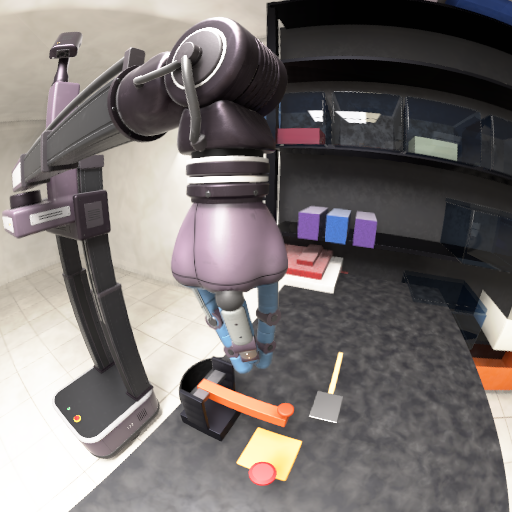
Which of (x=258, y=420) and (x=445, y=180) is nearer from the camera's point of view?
(x=258, y=420)

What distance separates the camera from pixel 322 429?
497 millimetres

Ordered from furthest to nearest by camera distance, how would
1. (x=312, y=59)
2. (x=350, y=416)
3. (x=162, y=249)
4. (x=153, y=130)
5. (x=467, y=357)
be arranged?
(x=162, y=249) → (x=312, y=59) → (x=467, y=357) → (x=350, y=416) → (x=153, y=130)

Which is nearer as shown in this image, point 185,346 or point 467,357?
point 467,357

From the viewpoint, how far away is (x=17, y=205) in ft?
1.85

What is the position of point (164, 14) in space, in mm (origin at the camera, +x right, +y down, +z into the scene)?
(-700, -1847, 1104)

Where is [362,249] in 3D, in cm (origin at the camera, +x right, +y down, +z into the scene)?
(73.2, -4.5, 156.4)

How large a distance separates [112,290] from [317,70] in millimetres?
1625

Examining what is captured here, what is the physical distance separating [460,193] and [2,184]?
5.59 meters

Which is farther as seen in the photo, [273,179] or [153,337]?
[153,337]

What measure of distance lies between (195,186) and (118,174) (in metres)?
3.46

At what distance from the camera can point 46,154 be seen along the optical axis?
0.30 m

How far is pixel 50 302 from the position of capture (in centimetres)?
226.6

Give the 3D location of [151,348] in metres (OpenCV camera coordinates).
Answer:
(-0.868, 0.769, 1.795)

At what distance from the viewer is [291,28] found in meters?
1.23

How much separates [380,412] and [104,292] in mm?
1055

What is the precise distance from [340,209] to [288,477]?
4.880 feet

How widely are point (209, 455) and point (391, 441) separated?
45.2cm

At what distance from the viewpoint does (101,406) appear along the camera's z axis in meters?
0.94

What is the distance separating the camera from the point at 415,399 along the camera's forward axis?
535mm

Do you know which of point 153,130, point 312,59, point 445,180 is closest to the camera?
point 153,130

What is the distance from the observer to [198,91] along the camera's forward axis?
0.396ft

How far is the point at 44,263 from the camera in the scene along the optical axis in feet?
10.74
